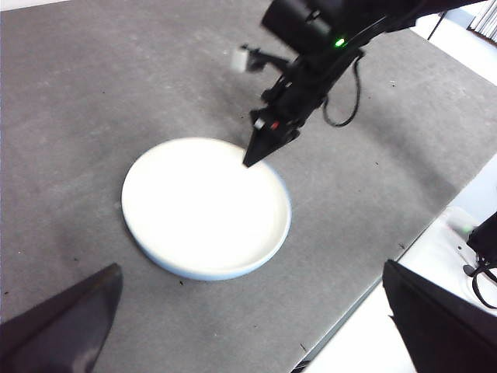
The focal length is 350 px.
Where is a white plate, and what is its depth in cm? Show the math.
Pixel: (201, 207)
Edge pixels: (122, 209), (291, 209)
Apparent size = 291 - 122 = 169 px
Actual size ≈ 22.0 cm
Distance = focal length × actual size / apparent size = 350 × 22.0 / 169 = 45.6 cm
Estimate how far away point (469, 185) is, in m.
0.64
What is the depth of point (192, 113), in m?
0.60
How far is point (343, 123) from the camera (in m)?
0.66
